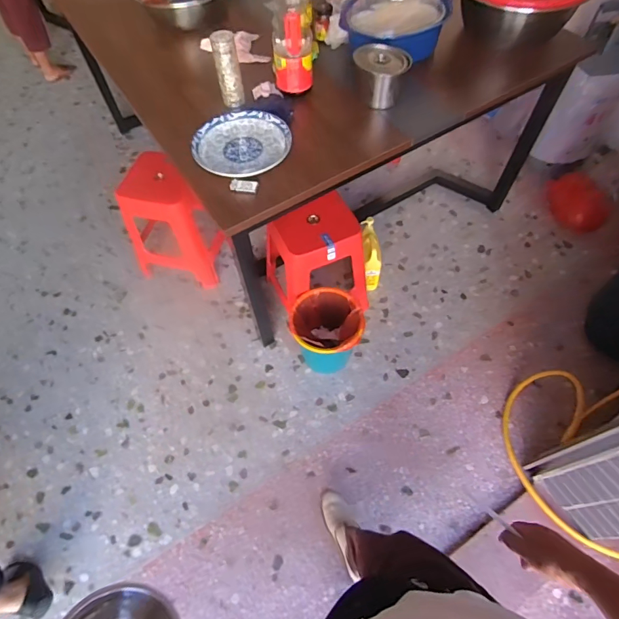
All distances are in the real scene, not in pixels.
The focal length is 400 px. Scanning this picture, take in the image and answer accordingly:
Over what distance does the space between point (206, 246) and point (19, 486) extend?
43.35 inches

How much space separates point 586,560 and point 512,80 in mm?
1511

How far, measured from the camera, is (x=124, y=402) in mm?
1531

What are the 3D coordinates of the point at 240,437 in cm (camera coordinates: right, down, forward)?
(-25.3, 47.1, 146.7)

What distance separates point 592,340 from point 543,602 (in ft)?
3.06

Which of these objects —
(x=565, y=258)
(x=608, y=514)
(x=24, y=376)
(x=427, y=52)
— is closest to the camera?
(x=608, y=514)

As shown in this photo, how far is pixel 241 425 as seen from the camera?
149.0 centimetres

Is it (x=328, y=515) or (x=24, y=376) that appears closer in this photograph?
(x=328, y=515)

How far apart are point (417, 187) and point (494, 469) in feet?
4.37

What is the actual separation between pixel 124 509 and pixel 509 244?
1.90 m

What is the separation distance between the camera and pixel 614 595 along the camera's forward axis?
463 mm

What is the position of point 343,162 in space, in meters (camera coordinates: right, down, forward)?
(0.096, -0.415, 1.159)

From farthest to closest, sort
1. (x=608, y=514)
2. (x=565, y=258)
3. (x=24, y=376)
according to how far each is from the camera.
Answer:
(x=565, y=258) > (x=24, y=376) > (x=608, y=514)

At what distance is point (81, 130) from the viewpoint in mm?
2382

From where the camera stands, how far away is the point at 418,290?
1.77 m

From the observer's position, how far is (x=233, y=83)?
118.6cm

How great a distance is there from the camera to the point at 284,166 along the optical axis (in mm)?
1113

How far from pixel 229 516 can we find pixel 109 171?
1.88 metres

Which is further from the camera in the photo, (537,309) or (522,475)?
(537,309)

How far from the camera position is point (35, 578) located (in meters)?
1.17

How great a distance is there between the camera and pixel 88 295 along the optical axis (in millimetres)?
1825

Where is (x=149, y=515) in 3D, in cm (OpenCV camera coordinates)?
(-54.3, 69.8, 133.6)

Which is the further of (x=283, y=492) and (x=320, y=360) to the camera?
(x=320, y=360)
